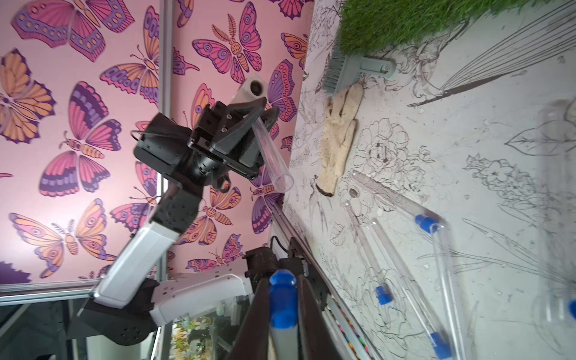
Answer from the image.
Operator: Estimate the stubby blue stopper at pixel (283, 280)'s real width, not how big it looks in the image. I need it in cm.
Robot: About 1.1 centimeters
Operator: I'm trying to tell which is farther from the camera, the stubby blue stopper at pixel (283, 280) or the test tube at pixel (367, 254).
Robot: The test tube
